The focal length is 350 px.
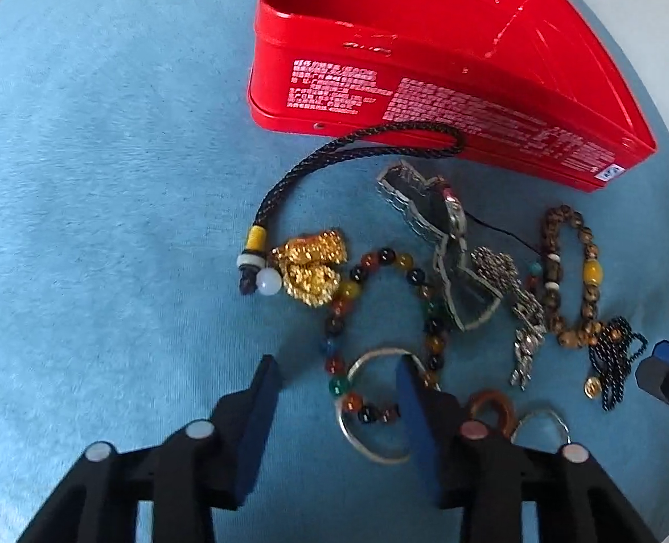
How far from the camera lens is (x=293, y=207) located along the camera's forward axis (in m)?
0.147

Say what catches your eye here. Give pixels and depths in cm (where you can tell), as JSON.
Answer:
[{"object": "gold charm", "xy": [312, 265], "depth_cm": 13.9}, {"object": "blue cloth", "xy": [53, 191], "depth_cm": 12.3}, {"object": "black cord", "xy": [366, 146]}, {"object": "metal watch", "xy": [446, 243], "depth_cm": 14.2}, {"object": "brown ring", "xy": [495, 402]}, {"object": "red tin", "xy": [429, 49], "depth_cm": 10.8}]

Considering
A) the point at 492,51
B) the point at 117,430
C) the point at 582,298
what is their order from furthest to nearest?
the point at 492,51, the point at 582,298, the point at 117,430

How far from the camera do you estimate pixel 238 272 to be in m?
0.134

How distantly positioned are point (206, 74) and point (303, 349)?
15.1 centimetres

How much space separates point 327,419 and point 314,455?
0.051 ft

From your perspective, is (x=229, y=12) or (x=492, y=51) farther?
(x=492, y=51)

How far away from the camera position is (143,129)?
0.142 metres

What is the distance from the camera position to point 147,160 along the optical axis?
13.8 centimetres

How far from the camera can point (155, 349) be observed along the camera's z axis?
0.118 metres

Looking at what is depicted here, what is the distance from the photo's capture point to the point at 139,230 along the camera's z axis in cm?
12.9

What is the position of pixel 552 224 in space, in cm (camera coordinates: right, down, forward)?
(12.4, -2.8, 17.0)

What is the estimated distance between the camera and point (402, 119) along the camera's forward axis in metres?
0.150

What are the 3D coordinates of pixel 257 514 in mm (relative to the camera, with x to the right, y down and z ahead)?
(-30, 93, 108)

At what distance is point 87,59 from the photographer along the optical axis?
146 mm

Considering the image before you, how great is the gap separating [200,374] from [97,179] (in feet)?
0.332

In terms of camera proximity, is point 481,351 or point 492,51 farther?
point 492,51

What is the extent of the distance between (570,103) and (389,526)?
0.679 ft
